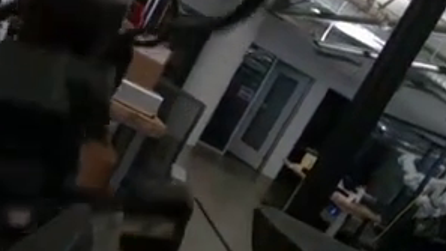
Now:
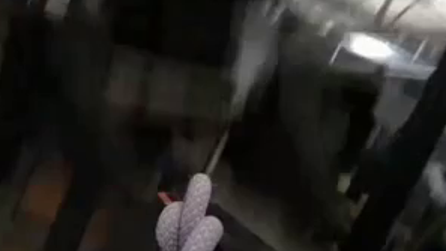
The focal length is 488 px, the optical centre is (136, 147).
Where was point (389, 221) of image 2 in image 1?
[318, 206]
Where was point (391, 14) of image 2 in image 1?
[377, 3]
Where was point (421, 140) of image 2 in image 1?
[351, 134]
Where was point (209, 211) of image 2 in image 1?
on the gripper
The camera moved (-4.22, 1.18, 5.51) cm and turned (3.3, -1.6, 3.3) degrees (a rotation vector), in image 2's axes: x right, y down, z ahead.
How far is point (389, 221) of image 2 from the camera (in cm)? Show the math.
In image 1: (318, 206)
Lens distortion: small
Without the rotation = (318, 206) rotated by (-3.3, 1.6, -3.3) degrees = (339, 224)
Parallax in x = 339 - 389 = -50 px
Pixels from centre = 339 - 136 = 203 px
Depth = (focal length * move right - pixels from centre * move ahead) / parallax = (488 * (-4.22) - 203 * 5.51) / (-50) = (-2059.36 - 1118.53) / (-50) = -3177.89 / (-50) = 63.6 cm
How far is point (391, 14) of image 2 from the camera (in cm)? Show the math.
In image 1: (377, 3)
Lens distortion: small
Without the rotation = (377, 3) rotated by (-3.3, 1.6, -3.3) degrees = (382, 17)
Parallax in x = 382 - 391 = -9 px, too small to triangulate
Depth by eye ~ 382.1 cm
